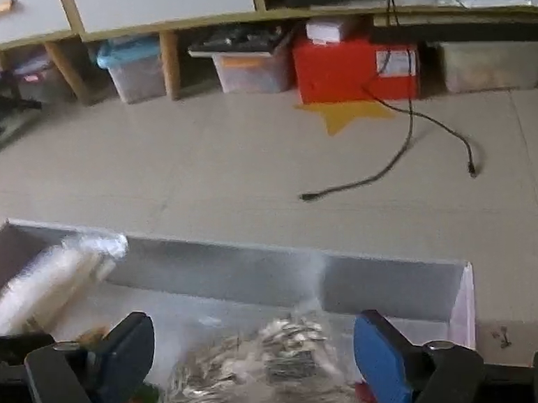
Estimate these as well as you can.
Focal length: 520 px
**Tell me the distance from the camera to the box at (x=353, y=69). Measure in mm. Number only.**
903

